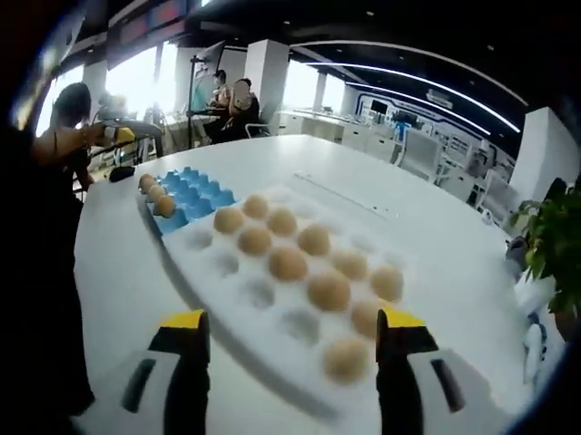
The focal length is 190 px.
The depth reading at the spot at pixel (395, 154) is 2.19 metres.
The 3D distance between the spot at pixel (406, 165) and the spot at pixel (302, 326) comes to 2.04 metres.
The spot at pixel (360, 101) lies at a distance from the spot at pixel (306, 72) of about 2.44 metres.
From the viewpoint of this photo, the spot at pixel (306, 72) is 4.59 metres away.
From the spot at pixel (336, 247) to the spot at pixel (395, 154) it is 2.55 metres.
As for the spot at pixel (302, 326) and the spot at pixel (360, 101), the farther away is the spot at pixel (360, 101).
